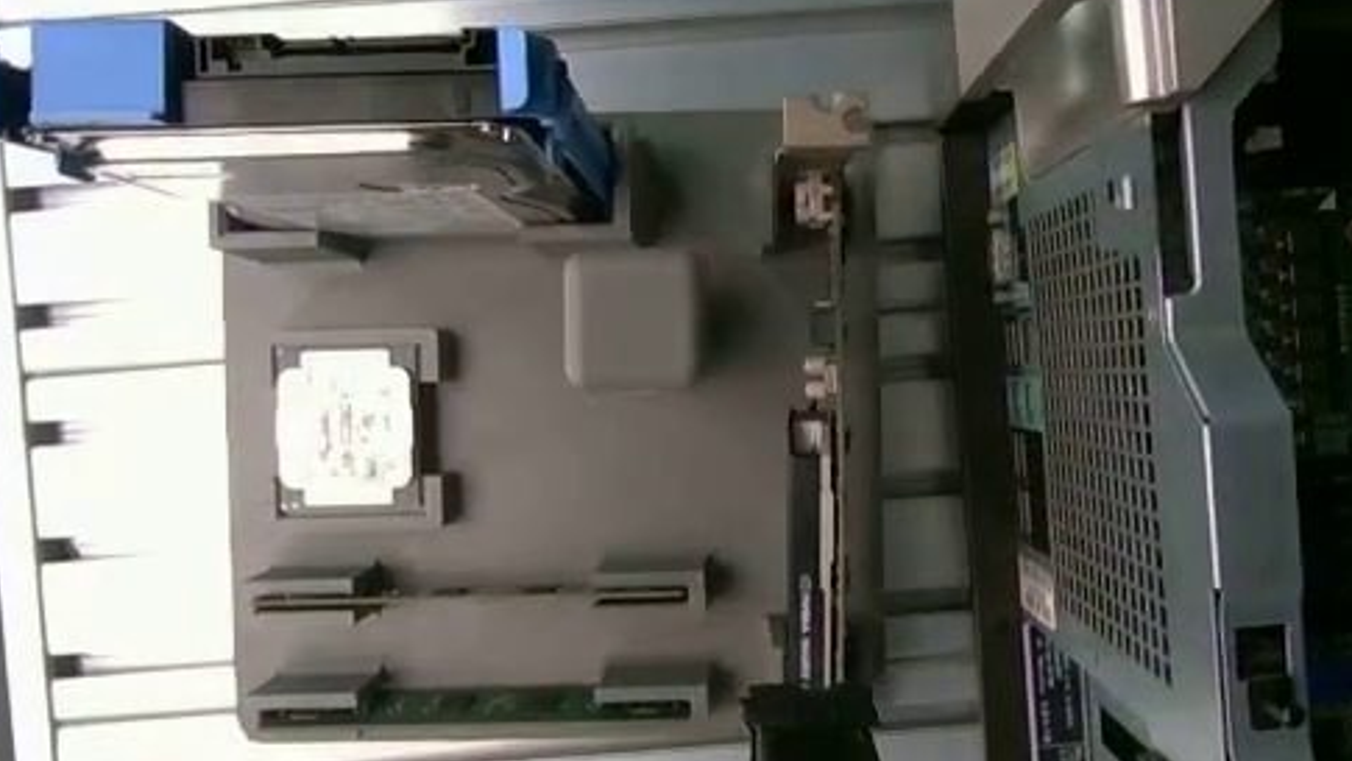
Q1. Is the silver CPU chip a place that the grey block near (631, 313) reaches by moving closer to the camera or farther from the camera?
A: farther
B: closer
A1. A

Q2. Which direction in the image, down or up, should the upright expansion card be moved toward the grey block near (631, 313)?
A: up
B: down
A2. A

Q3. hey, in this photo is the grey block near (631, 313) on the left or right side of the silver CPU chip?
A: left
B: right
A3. B

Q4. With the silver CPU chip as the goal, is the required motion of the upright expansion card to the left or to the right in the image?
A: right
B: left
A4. B

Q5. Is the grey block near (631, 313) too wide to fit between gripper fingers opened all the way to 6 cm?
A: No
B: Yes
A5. A

